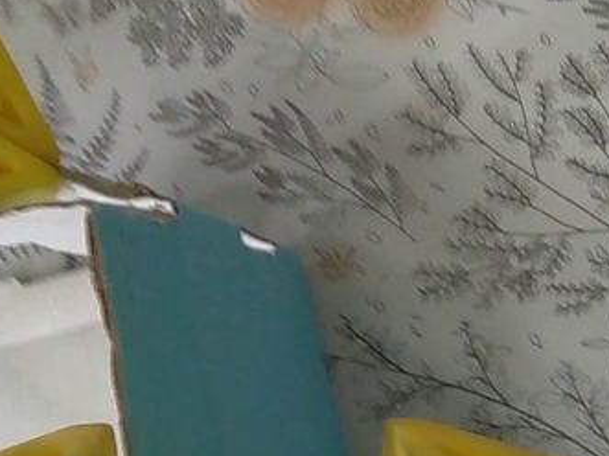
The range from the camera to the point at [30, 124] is 12.9 centimeters.
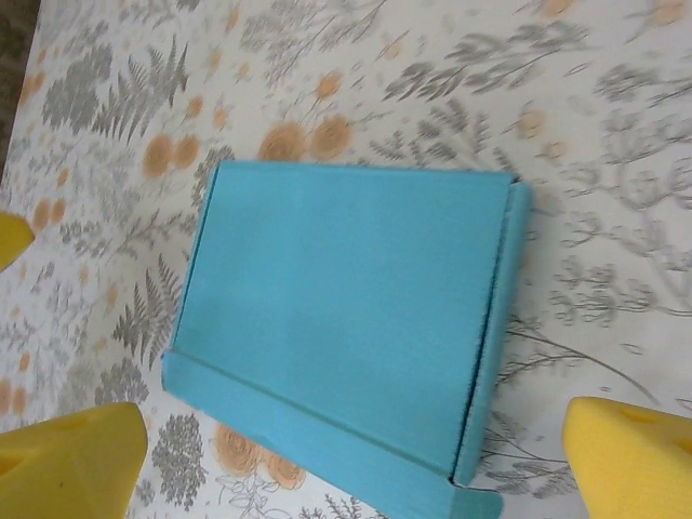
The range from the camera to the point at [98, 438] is 7.9 centimeters.
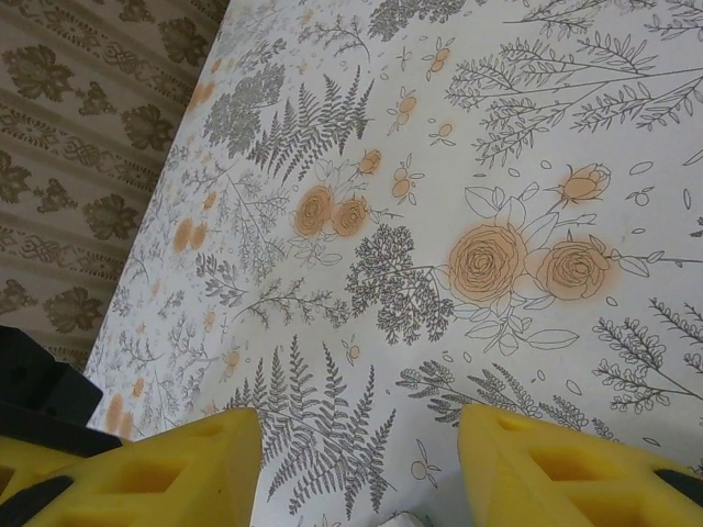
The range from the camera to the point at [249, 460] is 8.5 centimeters.
